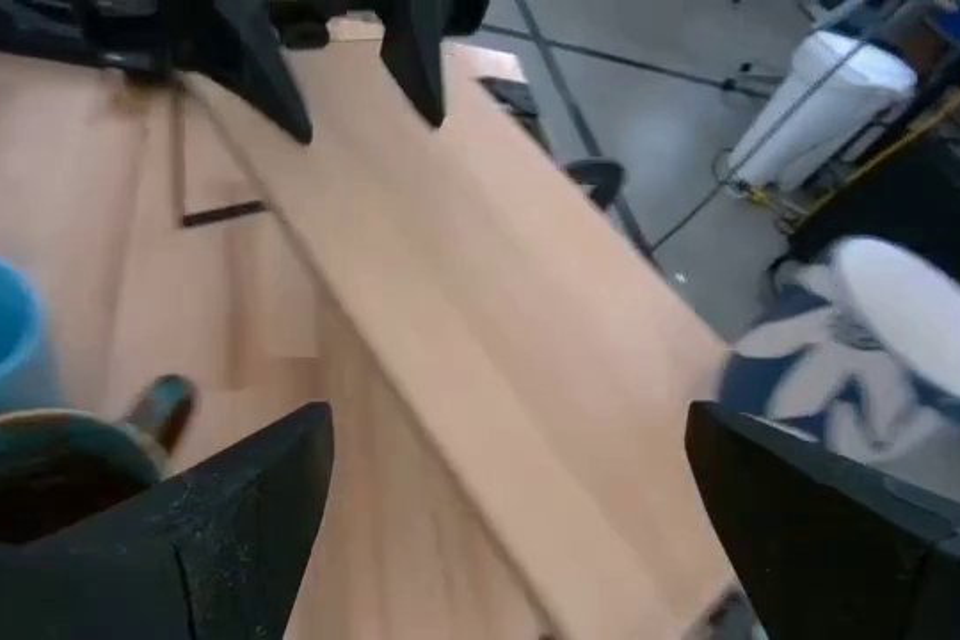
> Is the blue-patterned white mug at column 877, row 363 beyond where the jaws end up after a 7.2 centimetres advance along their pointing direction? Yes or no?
yes
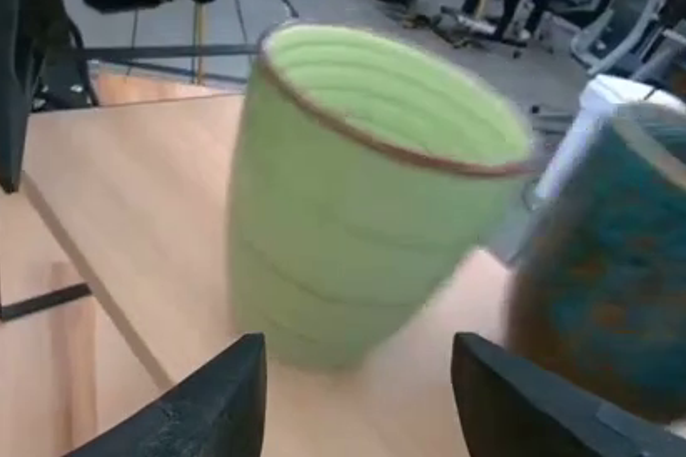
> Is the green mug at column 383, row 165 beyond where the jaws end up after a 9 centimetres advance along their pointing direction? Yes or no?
no
